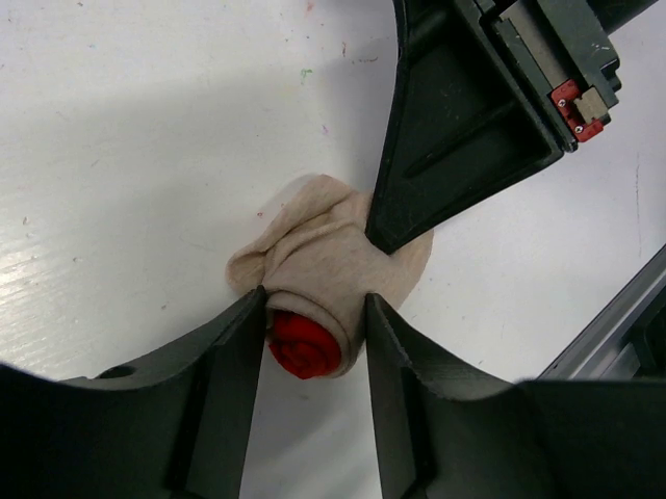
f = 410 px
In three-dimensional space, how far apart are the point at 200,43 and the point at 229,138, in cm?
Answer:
4.5
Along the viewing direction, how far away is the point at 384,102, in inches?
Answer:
8.9
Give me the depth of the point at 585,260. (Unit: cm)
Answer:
29.6
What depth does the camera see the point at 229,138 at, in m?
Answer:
0.178
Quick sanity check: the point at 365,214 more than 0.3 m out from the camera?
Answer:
No
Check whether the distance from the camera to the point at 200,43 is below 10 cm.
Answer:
No
